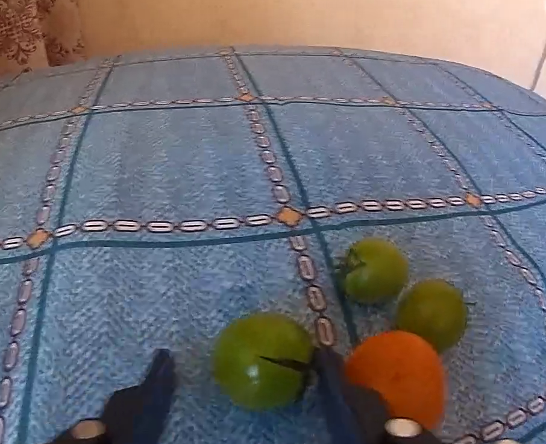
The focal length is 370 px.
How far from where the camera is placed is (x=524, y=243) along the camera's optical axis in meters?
0.193

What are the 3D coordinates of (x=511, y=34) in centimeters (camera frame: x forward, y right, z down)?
(95.6, 82.5, -66.5)

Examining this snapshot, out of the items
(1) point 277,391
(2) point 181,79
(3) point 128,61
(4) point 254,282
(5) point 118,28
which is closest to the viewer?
(1) point 277,391

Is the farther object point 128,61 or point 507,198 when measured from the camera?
point 128,61

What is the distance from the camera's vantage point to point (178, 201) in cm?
18.4

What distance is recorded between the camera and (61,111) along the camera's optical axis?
243mm

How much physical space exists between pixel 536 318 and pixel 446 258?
0.203 feet

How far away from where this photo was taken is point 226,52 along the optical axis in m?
0.366

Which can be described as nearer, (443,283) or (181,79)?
(443,283)

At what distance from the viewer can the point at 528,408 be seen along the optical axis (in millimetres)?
121

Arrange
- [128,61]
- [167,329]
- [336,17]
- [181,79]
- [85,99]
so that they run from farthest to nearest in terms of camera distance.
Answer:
[336,17], [128,61], [181,79], [85,99], [167,329]

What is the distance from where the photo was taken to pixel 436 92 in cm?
33.9

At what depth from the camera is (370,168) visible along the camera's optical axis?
22.2 centimetres

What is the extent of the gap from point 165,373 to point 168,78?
269 millimetres

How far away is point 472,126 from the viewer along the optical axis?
29.2cm

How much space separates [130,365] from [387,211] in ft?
0.493

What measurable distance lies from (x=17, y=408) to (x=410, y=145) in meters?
0.273

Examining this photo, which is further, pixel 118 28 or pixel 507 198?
pixel 118 28

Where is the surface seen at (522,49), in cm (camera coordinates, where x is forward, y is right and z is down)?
(99.7, 89.4, -63.8)

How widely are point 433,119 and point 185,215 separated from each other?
9.01 inches

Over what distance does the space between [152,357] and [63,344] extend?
0.036m

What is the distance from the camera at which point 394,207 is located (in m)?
0.201

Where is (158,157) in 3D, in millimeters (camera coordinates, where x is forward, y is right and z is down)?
(208, -67, -39)
